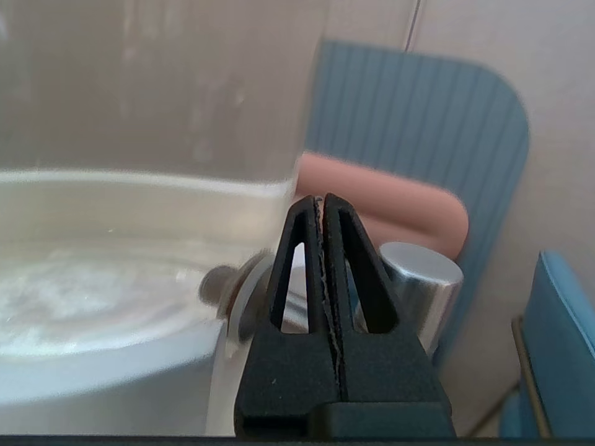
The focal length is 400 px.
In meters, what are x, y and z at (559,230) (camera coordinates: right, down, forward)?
(0.578, 0.016, 0.912)

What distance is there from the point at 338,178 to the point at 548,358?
21.58 inches

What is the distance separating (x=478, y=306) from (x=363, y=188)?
1.409 ft

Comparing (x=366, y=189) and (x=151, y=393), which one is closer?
(x=151, y=393)

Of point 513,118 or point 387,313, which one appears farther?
point 513,118

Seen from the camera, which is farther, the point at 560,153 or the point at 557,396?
the point at 560,153

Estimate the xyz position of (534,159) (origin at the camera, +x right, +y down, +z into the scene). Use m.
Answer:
(0.505, -0.136, 0.881)

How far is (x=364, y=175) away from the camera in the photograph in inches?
38.23

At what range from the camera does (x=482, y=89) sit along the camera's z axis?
0.858m

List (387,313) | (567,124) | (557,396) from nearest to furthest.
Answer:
(387,313)
(557,396)
(567,124)

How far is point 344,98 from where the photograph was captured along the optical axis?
95.5cm

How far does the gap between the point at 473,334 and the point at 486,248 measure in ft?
0.811

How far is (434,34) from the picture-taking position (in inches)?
34.17

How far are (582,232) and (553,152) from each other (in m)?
0.191

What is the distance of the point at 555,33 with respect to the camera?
0.797m

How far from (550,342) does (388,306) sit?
749 mm

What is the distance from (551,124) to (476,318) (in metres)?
0.495

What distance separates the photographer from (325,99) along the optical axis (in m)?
0.970

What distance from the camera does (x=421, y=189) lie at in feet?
3.132

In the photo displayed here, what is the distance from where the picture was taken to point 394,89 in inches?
35.89

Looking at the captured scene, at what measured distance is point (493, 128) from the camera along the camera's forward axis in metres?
0.879

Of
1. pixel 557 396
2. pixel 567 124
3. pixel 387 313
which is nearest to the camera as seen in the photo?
pixel 387 313

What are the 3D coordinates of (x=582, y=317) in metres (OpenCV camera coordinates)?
(0.407, 0.135, 0.589)
